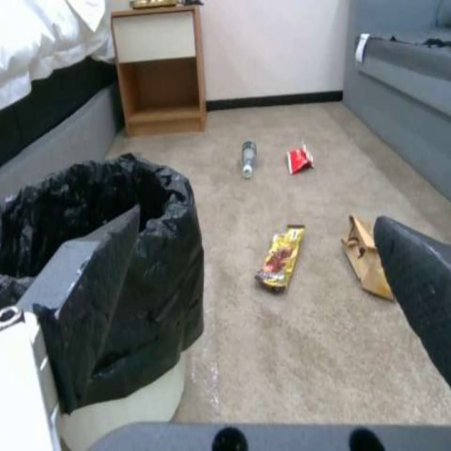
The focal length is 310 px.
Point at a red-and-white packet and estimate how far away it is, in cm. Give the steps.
Location: (299, 158)
Opposite edges: (286, 162), (311, 154)
Apparent size = √((311 - 286)² + (162 - 154)²) = 26 px
Physical size ≈ 9.3 cm
Distance from the camera = focal length × physical size / apparent size = 310 × 9.3 / 26 = 110.9 cm
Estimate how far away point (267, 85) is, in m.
1.823
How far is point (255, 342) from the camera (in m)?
0.580
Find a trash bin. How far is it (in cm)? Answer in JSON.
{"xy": [8, 245], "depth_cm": 41.3}
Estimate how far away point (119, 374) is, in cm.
37.7
